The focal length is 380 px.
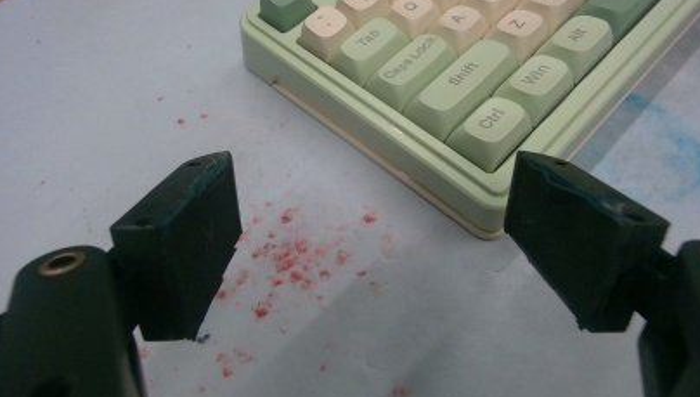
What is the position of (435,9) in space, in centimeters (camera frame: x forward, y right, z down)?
(14.5, 3.3, -7.3)

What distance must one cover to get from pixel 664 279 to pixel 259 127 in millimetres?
153

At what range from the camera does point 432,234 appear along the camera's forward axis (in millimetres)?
133

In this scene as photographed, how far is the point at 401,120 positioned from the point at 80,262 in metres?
0.10

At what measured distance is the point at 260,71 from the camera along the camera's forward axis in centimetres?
18.2

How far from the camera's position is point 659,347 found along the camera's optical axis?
64 mm

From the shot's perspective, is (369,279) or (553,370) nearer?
(553,370)

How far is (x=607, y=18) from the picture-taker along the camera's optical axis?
0.426ft

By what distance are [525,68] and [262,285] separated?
0.12m

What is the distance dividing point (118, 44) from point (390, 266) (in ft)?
0.71

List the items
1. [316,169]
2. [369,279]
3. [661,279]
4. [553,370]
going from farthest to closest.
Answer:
[316,169], [369,279], [553,370], [661,279]

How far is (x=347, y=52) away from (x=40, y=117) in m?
0.18

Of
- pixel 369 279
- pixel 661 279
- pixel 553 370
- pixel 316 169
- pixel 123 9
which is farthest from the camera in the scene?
pixel 123 9

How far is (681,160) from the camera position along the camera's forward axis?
128 millimetres

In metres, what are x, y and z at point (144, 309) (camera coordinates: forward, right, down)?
(0.074, -0.040, 0.022)

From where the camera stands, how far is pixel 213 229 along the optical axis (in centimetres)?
8.8

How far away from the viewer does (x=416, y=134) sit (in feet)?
0.41

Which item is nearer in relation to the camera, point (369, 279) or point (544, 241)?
point (544, 241)

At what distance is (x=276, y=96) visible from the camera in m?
0.18

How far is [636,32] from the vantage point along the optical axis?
131 millimetres

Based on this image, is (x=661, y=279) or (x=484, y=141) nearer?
(x=661, y=279)

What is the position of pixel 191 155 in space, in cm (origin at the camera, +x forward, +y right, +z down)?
(17.3, -7.3, -2.0)

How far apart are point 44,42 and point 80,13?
31 millimetres
